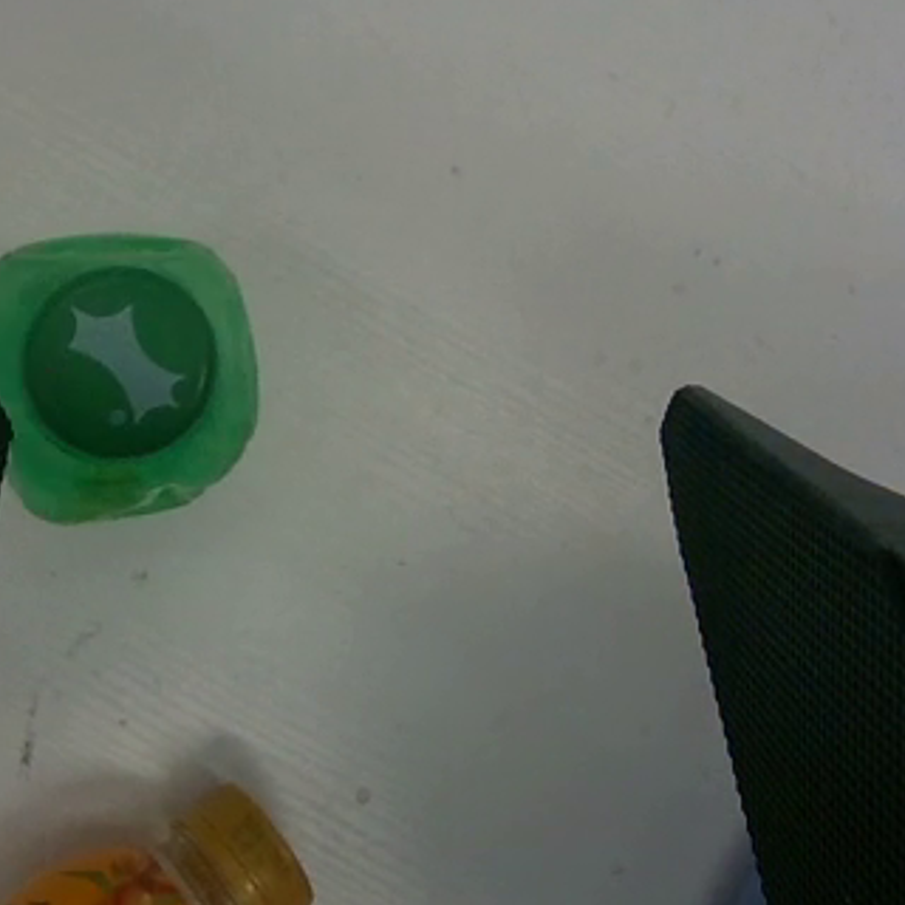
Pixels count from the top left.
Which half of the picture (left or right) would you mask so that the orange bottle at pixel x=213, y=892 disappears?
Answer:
left
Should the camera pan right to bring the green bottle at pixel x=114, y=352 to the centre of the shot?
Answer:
no
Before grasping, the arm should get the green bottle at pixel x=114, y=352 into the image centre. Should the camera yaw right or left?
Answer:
left
